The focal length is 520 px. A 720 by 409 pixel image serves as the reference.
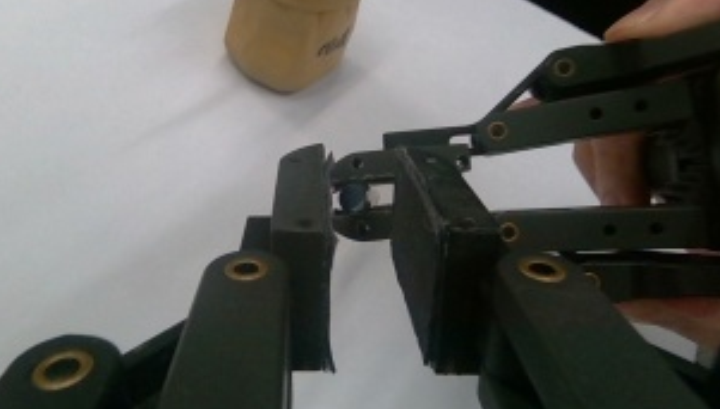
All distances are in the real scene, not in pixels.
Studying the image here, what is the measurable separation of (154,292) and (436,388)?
13.4cm

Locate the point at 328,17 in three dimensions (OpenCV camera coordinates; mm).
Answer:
(-18, -106, 289)

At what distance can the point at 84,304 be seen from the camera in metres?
0.212

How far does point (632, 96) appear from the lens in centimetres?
13.4

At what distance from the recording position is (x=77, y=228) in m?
0.230

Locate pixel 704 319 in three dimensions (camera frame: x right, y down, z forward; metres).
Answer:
(0.093, 0.031, 0.151)

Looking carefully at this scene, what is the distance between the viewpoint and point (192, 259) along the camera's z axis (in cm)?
23.9

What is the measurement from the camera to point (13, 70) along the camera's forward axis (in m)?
0.270

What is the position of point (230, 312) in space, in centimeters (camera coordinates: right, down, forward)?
(-1.7, 1.4, 6.6)

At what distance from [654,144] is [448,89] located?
212 mm

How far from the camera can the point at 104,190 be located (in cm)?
24.6

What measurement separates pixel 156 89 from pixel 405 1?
0.751ft

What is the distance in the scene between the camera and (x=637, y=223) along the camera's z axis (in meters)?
0.136

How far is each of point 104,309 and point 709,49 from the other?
0.735 feet

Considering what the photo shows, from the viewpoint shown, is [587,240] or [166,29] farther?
[166,29]

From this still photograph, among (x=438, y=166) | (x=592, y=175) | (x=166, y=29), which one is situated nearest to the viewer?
(x=438, y=166)

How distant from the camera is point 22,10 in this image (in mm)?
299

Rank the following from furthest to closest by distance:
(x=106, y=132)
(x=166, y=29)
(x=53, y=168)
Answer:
(x=166, y=29) → (x=106, y=132) → (x=53, y=168)

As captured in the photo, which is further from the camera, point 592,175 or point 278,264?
point 592,175

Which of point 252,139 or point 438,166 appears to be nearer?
point 438,166

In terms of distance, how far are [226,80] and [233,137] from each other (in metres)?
0.048

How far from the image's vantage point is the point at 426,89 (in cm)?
36.8

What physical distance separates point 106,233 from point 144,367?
0.189 m
